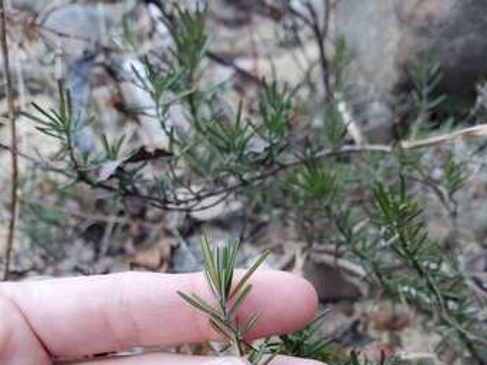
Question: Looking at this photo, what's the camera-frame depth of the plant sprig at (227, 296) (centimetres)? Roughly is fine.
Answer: 27 cm

